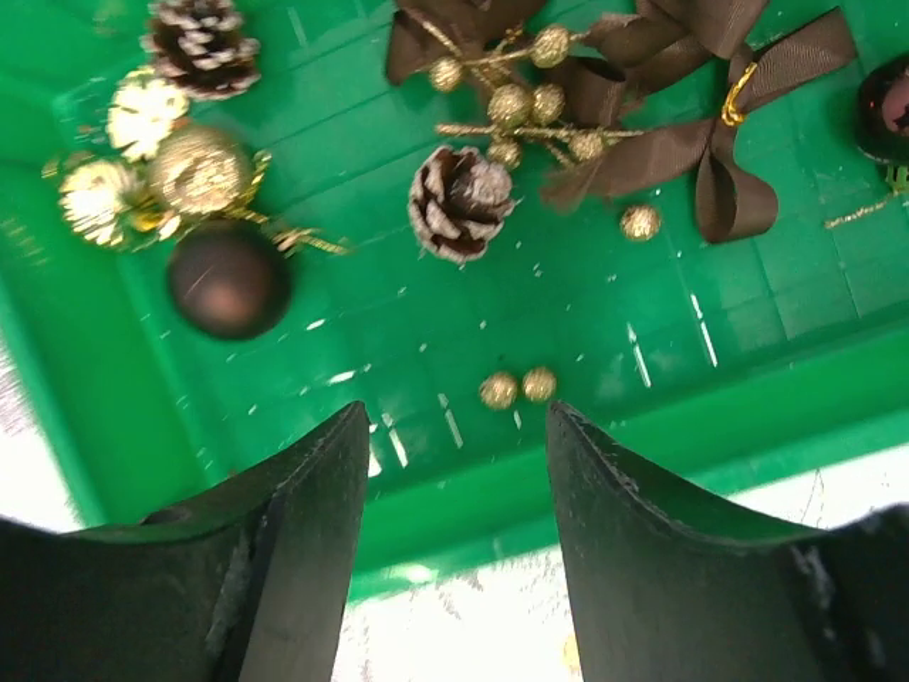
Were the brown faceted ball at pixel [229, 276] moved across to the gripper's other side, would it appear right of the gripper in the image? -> yes
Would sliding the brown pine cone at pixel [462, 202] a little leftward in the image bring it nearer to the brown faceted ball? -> yes
